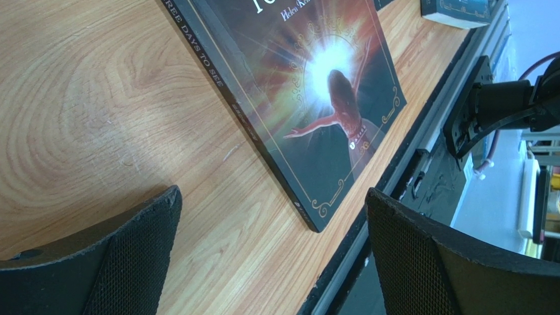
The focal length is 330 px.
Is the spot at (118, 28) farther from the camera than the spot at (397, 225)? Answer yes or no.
yes
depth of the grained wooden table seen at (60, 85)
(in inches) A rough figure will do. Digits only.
5
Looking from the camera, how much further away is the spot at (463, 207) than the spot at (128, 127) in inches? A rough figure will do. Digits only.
12
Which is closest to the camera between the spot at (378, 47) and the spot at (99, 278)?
spot at (99, 278)
